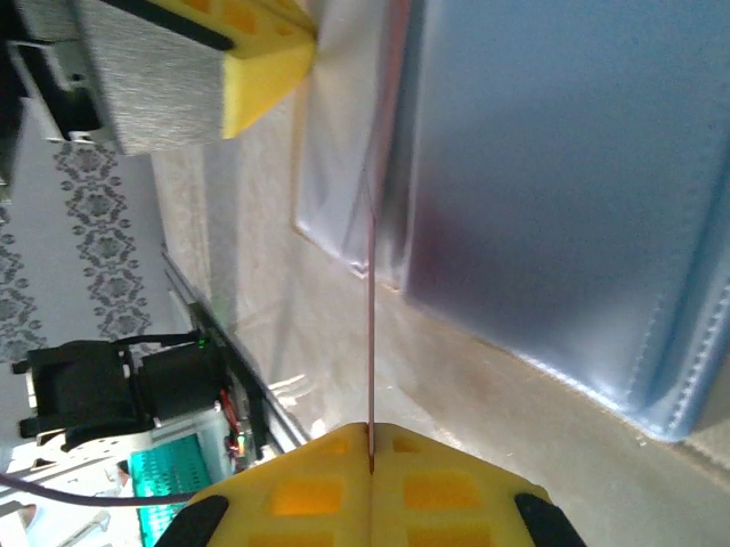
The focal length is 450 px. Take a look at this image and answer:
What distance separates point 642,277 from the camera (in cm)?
6.8

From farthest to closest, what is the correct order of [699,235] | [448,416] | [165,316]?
1. [165,316]
2. [448,416]
3. [699,235]

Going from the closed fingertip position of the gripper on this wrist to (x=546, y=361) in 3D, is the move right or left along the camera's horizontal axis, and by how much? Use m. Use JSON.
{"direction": "right", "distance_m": 0.035}

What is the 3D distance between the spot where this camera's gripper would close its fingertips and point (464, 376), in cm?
4.0

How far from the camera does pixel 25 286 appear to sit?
1.893ft

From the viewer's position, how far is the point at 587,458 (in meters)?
0.09

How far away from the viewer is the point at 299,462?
0.07 m

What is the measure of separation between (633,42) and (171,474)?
2.564ft

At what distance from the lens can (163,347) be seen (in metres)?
0.41

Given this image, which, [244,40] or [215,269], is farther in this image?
[215,269]

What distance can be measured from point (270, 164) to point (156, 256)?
509mm

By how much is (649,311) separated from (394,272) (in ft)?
0.23

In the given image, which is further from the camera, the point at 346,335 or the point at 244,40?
the point at 346,335

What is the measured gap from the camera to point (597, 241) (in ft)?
0.24

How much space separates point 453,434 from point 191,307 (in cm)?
40.0

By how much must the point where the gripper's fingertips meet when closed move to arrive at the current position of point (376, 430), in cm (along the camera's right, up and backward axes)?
(0.2, 0.7, 0.8)

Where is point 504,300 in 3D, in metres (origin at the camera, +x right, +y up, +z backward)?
(0.029, -0.005, -0.094)

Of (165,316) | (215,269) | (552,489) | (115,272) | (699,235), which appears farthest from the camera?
(165,316)

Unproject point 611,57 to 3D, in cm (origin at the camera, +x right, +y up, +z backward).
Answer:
(3.6, 3.2, -6.5)

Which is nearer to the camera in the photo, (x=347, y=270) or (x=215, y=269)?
(x=347, y=270)

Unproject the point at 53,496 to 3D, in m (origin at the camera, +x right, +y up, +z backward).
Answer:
(-0.219, -0.153, -0.311)

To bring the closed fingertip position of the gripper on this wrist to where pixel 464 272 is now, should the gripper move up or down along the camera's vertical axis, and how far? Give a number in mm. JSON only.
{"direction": "up", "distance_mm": 37}

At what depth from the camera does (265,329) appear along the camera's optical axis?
0.919 ft

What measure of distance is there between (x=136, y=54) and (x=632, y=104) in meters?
0.11

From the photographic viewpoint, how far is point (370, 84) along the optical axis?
4.69 inches

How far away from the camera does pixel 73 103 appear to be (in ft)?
0.43

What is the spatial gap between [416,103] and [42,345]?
68.9cm
